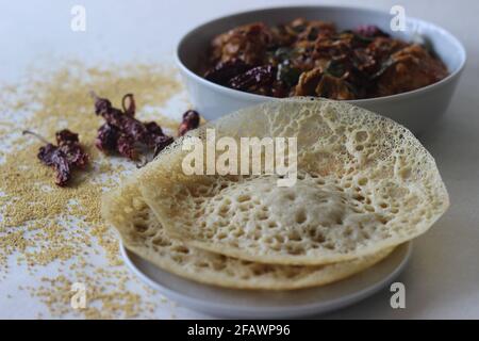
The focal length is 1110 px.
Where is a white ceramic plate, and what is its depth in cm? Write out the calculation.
Position in the image: (267, 297)
Opposite edges: (135, 274), (403, 268)
Size in pixels = sqrt((403 - 135)^2 + (274 - 268)^2) = 268 px
Real size: about 14.3 cm
Depth = focal length * real size / size in pixels = 1110 * 14.3 / 268 = 59.2 cm
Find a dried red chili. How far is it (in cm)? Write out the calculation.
Position in the image: (127, 129)
Opposite edges: (95, 110), (162, 149)
Size in pixels = sqrt((162 - 95)^2 + (149 - 110)^2) = 78 px
Real size: about 5.5 cm
Depth = focal length * real size / size in pixels = 1110 * 5.5 / 78 = 78.3 cm
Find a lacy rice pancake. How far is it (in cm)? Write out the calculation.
Position in the image: (324, 198)
Opposite edges: (145, 198), (441, 179)
Size in pixels = sqrt((441 - 145)^2 + (198 - 179)^2) = 297 px
Real size: about 17.1 cm
Depth = focal length * real size / size in pixels = 1110 * 17.1 / 297 = 63.9 cm
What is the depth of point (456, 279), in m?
0.626
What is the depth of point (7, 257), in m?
0.653
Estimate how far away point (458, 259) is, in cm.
64.4
